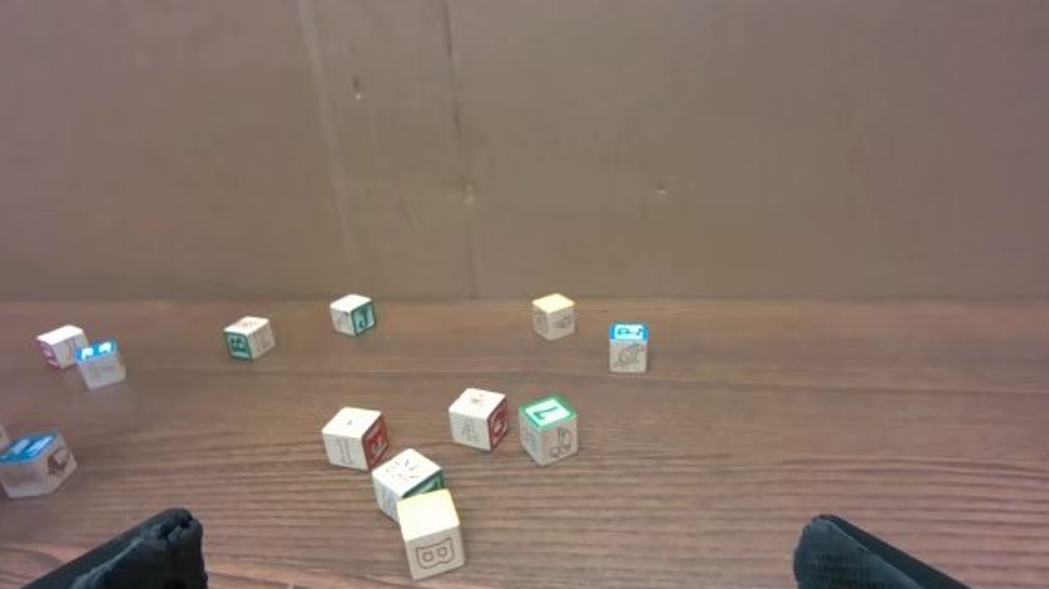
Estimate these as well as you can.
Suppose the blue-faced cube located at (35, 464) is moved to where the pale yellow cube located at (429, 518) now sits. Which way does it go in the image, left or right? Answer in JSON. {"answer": "right"}
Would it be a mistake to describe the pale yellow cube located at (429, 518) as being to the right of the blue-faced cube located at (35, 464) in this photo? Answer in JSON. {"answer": "no"}
